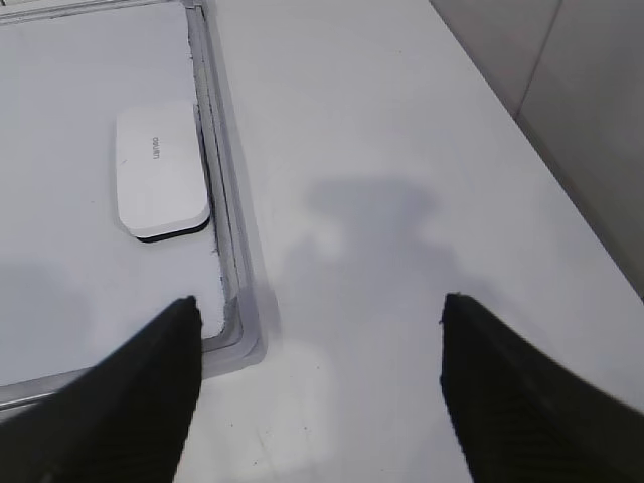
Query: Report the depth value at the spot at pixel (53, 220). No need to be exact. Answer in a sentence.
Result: The depth of the spot at pixel (53, 220) is 37cm.
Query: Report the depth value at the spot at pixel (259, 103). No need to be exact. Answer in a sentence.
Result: The depth of the spot at pixel (259, 103) is 46cm.
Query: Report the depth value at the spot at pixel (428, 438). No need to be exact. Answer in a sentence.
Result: The depth of the spot at pixel (428, 438) is 28cm.
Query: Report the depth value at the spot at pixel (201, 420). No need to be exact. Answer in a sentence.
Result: The depth of the spot at pixel (201, 420) is 29cm.
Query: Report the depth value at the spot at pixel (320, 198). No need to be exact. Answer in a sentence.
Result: The depth of the spot at pixel (320, 198) is 39cm.
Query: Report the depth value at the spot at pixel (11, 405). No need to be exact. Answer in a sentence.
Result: The depth of the spot at pixel (11, 405) is 29cm.
